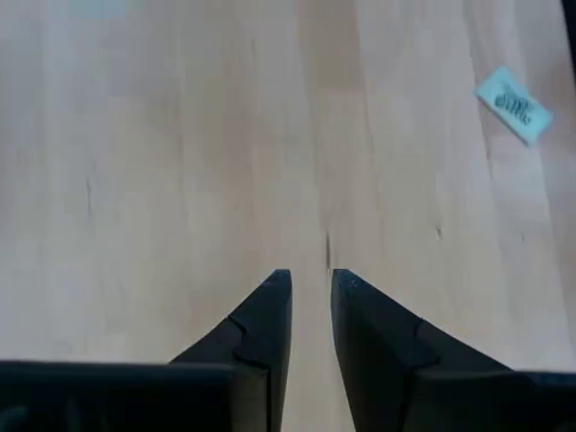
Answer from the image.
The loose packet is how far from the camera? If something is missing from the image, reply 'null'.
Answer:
311 millimetres
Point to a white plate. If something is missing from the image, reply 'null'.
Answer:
null
